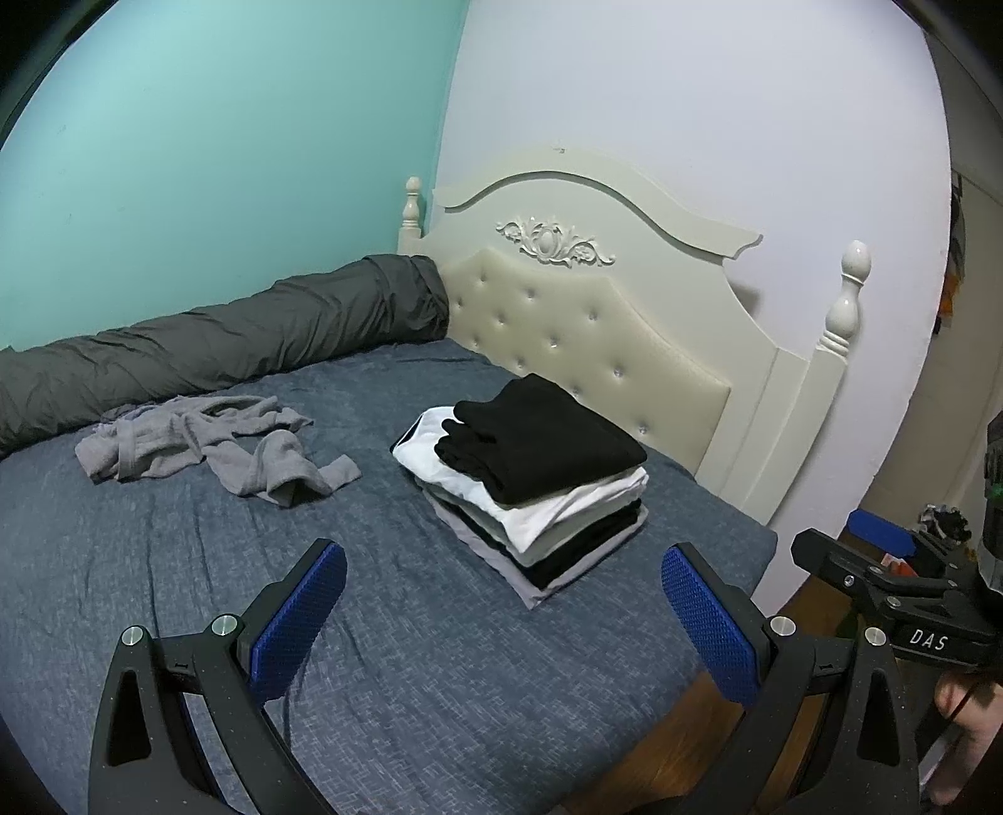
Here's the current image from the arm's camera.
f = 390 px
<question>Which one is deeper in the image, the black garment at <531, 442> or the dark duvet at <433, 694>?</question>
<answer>black garment</answer>
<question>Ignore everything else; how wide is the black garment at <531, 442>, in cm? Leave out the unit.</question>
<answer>23.3</answer>
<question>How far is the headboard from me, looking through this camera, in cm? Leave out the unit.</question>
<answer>84.6</answer>
